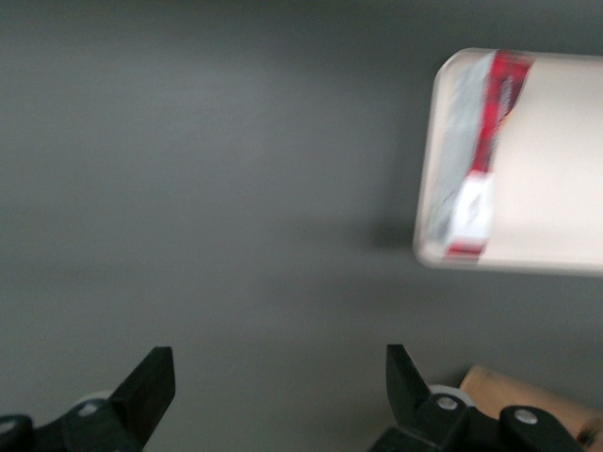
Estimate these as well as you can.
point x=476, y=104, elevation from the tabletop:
4.9 centimeters
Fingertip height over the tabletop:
33.0 centimeters
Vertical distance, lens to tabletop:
47.8 centimeters
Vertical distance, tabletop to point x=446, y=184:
2.0 centimeters
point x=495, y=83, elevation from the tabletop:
6.5 centimeters
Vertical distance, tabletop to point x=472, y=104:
4.1 centimeters
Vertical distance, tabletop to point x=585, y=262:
0.0 centimeters
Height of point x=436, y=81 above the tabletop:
0.0 centimeters
